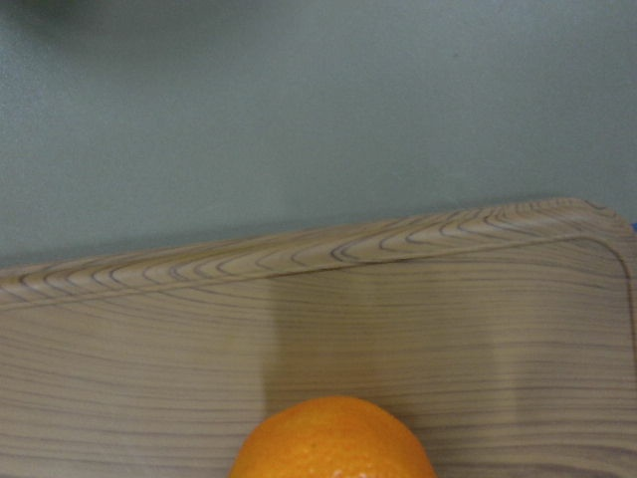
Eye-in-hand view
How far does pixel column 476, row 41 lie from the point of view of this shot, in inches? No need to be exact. It's 7 in away.
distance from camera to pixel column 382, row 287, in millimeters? Maybe 169 mm.
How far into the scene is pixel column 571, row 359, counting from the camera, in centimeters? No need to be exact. Approximately 17 cm.
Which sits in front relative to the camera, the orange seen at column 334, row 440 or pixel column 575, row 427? The orange seen at column 334, row 440 is closer.
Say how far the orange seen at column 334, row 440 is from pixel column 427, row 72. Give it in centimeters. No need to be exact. Close to 14 cm.
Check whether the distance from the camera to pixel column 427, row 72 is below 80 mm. No.
